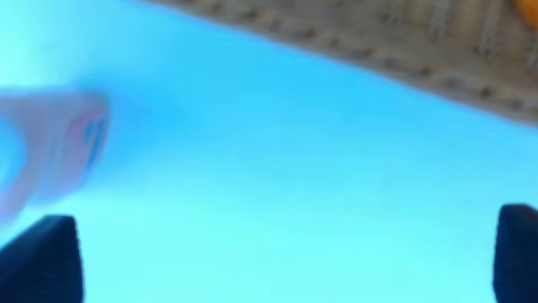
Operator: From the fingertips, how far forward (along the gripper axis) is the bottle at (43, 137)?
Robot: That'd be 9.8 cm.
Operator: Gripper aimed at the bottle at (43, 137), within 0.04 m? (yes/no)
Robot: no
